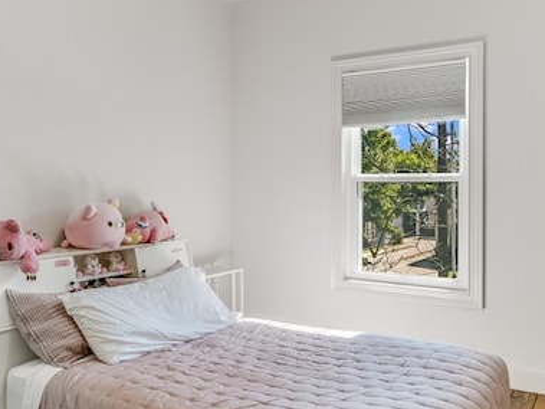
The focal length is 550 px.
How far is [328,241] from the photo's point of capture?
3.88 metres

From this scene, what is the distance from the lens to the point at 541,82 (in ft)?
10.3

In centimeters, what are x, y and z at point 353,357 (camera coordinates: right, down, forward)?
(35, 67, 247)

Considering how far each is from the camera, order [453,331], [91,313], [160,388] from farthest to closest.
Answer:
[453,331] > [91,313] > [160,388]

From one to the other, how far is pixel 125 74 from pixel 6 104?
0.83m

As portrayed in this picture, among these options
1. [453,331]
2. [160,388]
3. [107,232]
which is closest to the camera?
[160,388]

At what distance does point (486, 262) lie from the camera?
3347 mm

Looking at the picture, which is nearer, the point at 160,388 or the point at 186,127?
the point at 160,388

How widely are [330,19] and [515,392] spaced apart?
8.67ft

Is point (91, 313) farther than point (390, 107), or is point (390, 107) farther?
point (390, 107)

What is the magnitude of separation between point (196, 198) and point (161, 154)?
454 millimetres

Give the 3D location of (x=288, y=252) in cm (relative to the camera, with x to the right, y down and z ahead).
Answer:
(11, 35, 405)

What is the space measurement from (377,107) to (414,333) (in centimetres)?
150

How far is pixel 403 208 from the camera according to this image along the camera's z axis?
3.72 metres

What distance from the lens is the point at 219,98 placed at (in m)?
4.14

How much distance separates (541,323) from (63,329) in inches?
102

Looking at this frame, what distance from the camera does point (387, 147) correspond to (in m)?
3.77

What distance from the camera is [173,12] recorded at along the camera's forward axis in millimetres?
3690

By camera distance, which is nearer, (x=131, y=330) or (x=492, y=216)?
(x=131, y=330)

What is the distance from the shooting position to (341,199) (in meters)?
3.84

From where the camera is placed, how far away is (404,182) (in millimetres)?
3699

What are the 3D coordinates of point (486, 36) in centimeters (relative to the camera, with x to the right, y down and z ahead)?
(129, -101, 328)

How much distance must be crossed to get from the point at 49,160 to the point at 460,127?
8.08ft
